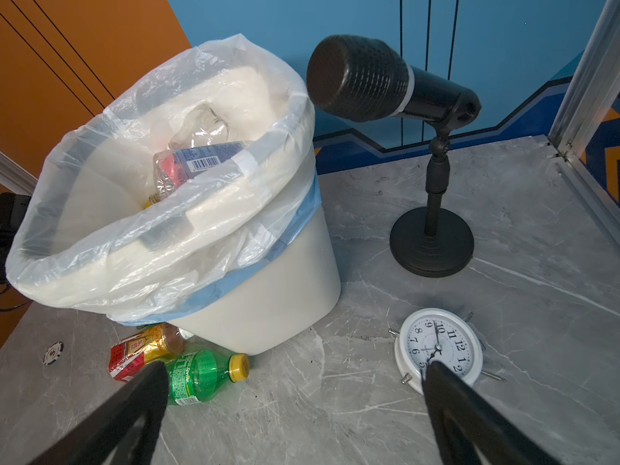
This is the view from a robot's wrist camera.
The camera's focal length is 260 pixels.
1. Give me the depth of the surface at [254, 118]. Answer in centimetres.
Looks like 33.0 cm.
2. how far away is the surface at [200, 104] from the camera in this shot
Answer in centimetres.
The camera is 32.0 cm from the surface at [200, 104].
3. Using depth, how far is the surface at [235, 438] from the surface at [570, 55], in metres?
I get 0.698 m.
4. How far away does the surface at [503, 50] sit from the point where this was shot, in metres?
0.405 m or so.
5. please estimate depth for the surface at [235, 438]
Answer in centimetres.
Its depth is about 33.8 cm.
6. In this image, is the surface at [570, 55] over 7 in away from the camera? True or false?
True
